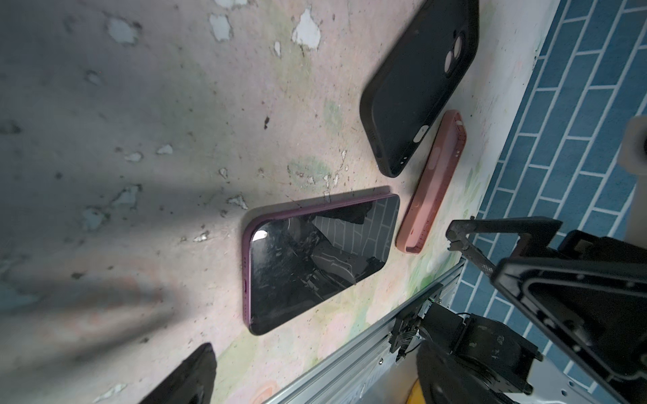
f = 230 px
Prompt: Left/right offset of the black phone case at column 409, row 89 with respect to the end effector, in millimetres?
Response: 75 millimeters to the right.

Prompt: Along the gripper's forward direction, how far do the fingertips have left to the black phone case, in millimetres?
Response: 134 millimeters.

